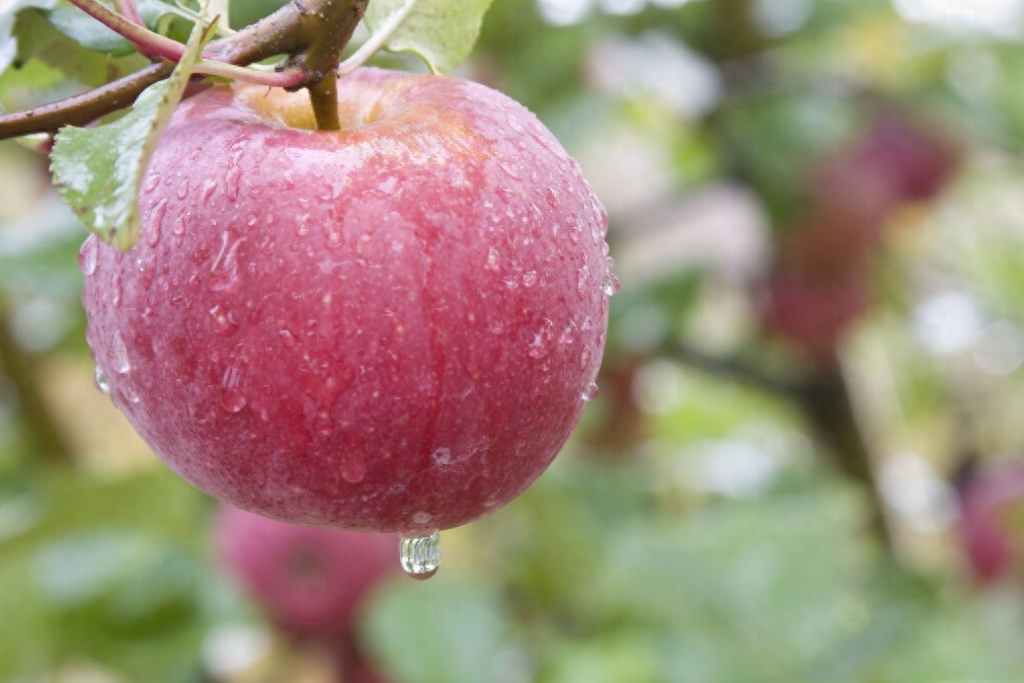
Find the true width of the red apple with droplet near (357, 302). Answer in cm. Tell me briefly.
8.2 cm wide.
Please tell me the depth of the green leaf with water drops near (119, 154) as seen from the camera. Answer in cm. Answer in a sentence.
Its depth is about 25.9 cm.
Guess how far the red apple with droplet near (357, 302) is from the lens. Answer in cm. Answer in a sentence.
I'd estimate 27.9 cm.
